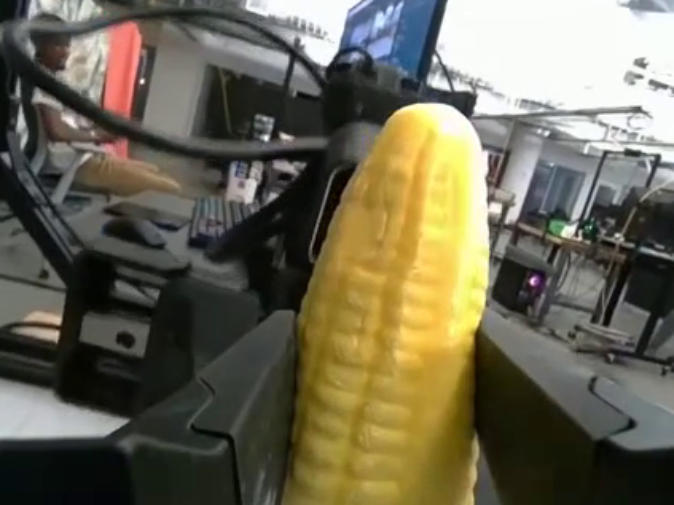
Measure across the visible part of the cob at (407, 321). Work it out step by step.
True size ≈ 3.3 cm
Edge pixels: (299, 311), (477, 328)
Size in the image = √((477 − 299)² + (328 − 311)²) = 179 px
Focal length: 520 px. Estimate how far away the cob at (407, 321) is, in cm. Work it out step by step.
Distance from the camera = focal length × true size / size in the image = 520 × 3.3 / 179 = 9.6 cm
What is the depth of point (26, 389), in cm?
54.4
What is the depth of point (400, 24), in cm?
90.5
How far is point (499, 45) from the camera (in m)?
4.842
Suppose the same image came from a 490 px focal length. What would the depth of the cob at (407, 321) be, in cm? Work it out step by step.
Distance from the camera = focal length × true size / size in the image = 490 × 3.3 / 179 = 9.0 cm
